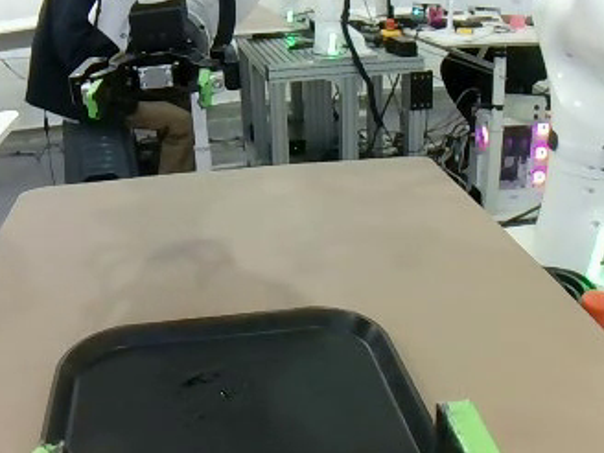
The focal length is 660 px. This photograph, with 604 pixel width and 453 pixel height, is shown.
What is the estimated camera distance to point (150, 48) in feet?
1.912

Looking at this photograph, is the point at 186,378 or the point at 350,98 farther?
the point at 350,98

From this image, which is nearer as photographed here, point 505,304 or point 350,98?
point 505,304

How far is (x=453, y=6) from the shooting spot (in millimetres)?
2572

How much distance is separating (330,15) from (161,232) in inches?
79.43

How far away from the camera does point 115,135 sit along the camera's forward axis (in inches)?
90.58

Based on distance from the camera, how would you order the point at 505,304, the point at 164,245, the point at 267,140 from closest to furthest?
1. the point at 505,304
2. the point at 164,245
3. the point at 267,140

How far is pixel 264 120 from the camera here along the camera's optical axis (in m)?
2.802

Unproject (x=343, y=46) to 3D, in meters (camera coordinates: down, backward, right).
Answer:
(-0.709, -2.558, 0.169)

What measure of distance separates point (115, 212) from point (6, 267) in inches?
6.66

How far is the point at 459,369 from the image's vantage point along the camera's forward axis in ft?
1.660

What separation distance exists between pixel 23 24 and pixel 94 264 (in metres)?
3.035

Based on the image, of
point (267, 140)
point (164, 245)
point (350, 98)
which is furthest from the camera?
point (267, 140)

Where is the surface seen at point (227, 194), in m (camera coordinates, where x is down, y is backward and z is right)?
(-0.041, -0.838, -0.094)

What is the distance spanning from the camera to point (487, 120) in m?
2.706

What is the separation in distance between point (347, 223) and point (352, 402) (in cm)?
31.5

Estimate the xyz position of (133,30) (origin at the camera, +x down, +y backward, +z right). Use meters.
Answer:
(-0.183, -0.583, -0.153)

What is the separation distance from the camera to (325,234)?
0.729m

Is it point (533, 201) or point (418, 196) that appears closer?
point (418, 196)

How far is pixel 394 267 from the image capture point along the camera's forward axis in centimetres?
65.8

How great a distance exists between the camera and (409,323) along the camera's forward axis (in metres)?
0.568

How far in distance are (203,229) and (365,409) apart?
0.351 m

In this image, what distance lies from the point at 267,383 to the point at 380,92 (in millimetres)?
2339
